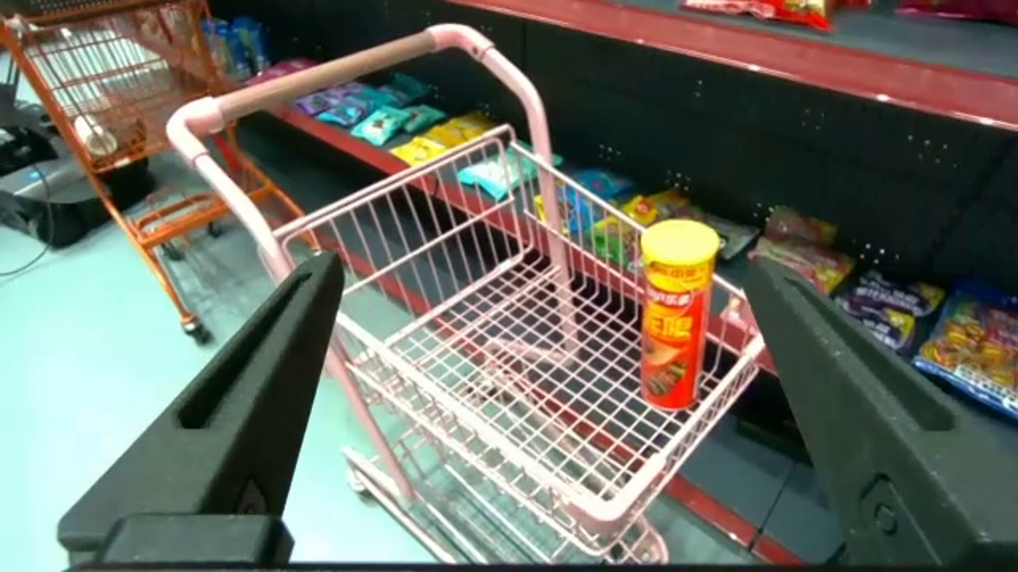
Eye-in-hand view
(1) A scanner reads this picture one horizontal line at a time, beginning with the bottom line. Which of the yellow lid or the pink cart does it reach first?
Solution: The yellow lid
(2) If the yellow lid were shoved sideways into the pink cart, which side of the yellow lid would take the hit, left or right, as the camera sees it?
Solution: Left
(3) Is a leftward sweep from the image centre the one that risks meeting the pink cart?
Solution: Yes
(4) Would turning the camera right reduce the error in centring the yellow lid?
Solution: Yes
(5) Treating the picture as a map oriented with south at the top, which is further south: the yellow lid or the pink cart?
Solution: The pink cart
